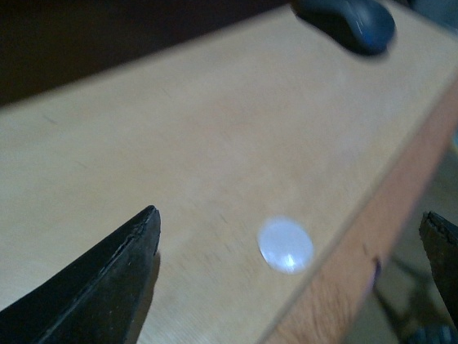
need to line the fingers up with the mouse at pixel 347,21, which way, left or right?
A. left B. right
B.
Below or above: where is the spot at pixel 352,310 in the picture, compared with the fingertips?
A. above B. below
B.
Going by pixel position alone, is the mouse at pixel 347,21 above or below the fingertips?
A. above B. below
A.
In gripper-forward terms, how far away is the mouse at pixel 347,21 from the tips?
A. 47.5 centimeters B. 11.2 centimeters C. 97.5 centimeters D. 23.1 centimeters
D.
